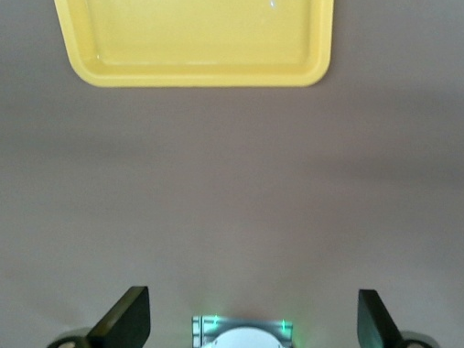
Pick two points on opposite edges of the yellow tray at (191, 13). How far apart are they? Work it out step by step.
Physical span ≈ 33.3 cm
Opposite edges: (58, 16), (332, 16)
Span in pixels = 332 - 58 = 274 px
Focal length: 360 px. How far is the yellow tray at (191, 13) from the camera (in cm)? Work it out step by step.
Distance from the camera = focal length × physical span / span in pixels = 360 × 33.3 / 274 = 43.8 cm
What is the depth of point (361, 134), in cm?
52.1
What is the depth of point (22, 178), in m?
0.551
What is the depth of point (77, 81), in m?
0.488
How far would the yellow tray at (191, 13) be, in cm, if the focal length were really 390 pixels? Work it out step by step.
Distance from the camera = focal length × physical span / span in pixels = 390 × 33.3 / 274 = 47.4 cm
